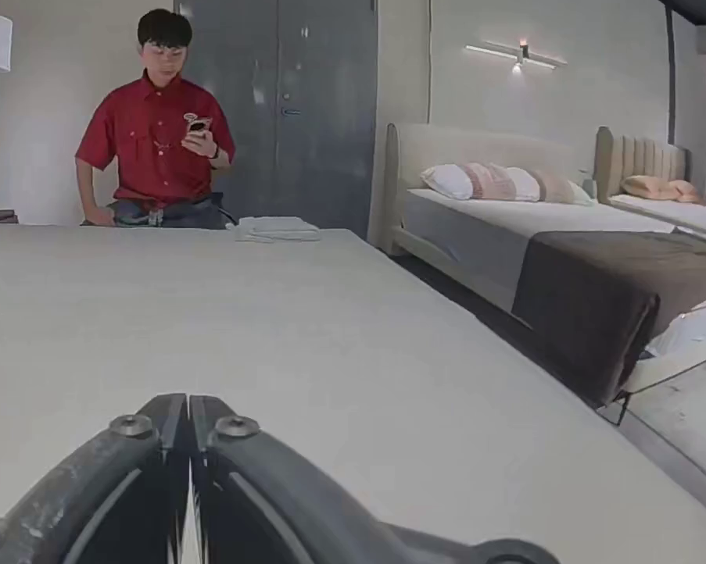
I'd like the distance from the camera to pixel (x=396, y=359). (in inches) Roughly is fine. 28
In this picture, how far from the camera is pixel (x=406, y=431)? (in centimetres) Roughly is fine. 54
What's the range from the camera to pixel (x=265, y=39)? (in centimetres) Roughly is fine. 262
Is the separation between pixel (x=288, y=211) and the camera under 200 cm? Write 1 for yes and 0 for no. 0
